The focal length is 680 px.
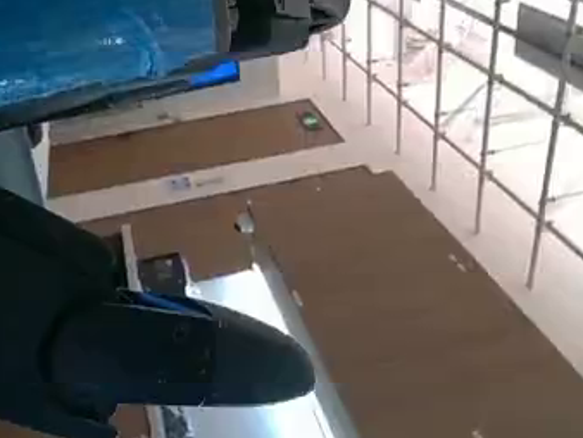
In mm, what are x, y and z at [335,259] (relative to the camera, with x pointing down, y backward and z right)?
(197, -3324, 208)

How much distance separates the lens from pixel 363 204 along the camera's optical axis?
3.728 metres

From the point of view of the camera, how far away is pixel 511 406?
247.6 cm

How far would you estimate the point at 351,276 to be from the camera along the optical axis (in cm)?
319.5

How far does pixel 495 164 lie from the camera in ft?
12.397

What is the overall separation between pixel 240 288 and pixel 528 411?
1.426m

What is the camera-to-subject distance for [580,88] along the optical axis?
313.7 cm

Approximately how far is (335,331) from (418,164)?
173.7cm

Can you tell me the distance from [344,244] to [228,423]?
3.703 ft

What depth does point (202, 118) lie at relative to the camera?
5.083 meters

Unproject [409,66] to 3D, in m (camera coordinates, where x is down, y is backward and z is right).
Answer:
(-0.987, -4.453, 0.756)

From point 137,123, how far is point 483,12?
2.509 m

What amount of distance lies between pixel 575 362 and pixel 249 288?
1.457m

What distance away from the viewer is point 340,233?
349.5 centimetres

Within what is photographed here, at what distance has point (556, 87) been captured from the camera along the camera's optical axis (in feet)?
10.910

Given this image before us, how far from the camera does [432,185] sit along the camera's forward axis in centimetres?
405.8

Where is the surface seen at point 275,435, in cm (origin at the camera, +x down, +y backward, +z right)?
(84.1, -262.7, -6.7)
